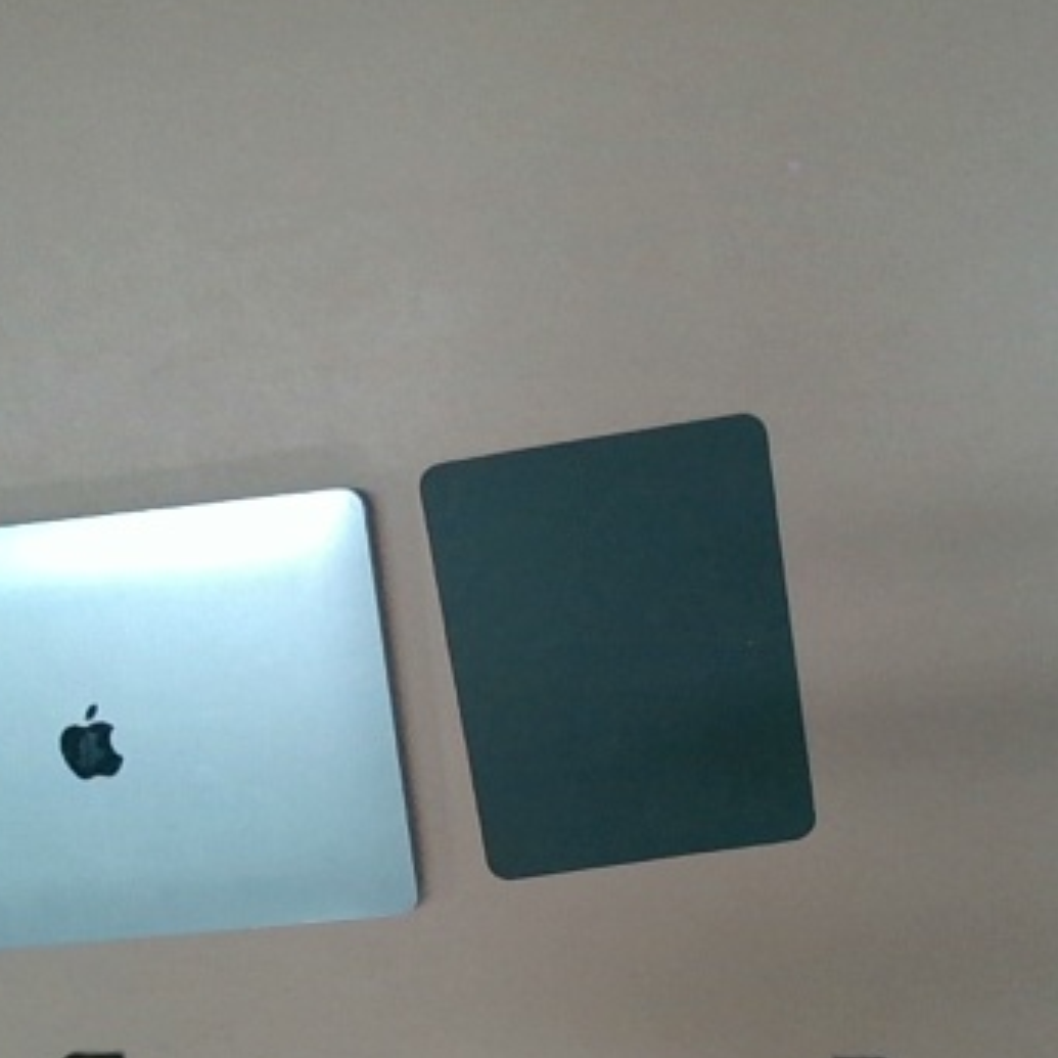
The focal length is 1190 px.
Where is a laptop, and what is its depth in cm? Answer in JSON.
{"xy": [75, 731], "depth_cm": 58.3}
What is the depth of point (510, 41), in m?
0.525
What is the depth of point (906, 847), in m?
0.589
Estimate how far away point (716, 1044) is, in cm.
61.2
